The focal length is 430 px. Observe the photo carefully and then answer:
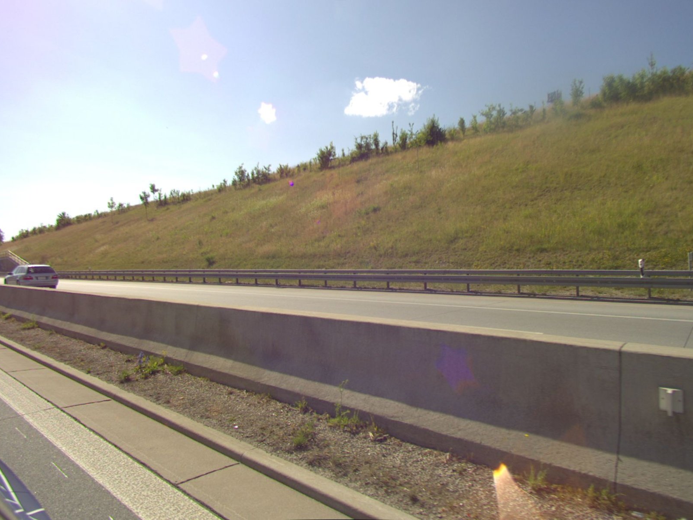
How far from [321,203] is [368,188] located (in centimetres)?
463

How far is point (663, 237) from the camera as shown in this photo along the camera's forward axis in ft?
54.6

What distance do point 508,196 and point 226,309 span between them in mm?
19339

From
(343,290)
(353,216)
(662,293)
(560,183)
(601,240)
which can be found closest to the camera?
(662,293)

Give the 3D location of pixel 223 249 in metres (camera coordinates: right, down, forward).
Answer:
(-10.97, -0.92, 38.28)

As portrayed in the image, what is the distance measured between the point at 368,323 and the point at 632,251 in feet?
42.2

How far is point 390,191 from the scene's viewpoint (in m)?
36.6

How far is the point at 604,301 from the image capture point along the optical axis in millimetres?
13836

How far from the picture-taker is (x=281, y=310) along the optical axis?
40.3ft

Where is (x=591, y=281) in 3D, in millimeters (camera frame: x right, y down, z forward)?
(8074, 676, 14303)

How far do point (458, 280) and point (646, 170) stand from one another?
1234 centimetres

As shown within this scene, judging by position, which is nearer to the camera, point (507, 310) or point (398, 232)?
point (507, 310)

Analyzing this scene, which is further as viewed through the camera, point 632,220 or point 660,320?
point 632,220

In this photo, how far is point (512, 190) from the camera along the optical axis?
88.0 feet

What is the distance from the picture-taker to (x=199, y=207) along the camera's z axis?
7080 cm

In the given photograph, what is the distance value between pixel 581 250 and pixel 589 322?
403 inches

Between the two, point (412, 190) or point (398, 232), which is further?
point (412, 190)

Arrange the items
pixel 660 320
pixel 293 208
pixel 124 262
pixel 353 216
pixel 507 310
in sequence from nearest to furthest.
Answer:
pixel 660 320
pixel 507 310
pixel 353 216
pixel 293 208
pixel 124 262

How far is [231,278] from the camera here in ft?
90.7

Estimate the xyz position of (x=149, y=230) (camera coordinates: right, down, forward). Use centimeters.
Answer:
(-2994, -440, 6528)

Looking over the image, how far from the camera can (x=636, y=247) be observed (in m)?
16.8

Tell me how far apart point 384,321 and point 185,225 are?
53069 millimetres

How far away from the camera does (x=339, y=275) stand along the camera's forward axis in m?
21.4
